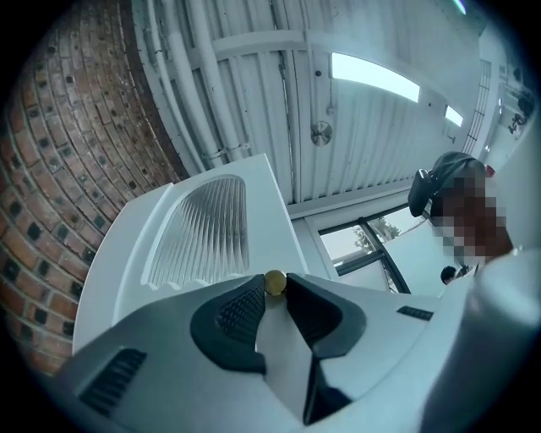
Point x=285, y=159 sits 1.40 m from the camera.
Point x=290, y=116 sits 1.06 m from the camera.
Point x=189, y=148 sits 0.78 m from the camera.
Point x=314, y=177 sits 1.62 m from the camera.
Point x=319, y=189 sits 1.77 m from the camera.
Point x=368, y=134 sits 1.23 m from the camera.
The distance separating point x=285, y=159 and point x=314, y=177 is roughly 0.48 m.
Seen from the camera, point x=316, y=208 lies at a depth of 1.75 m.
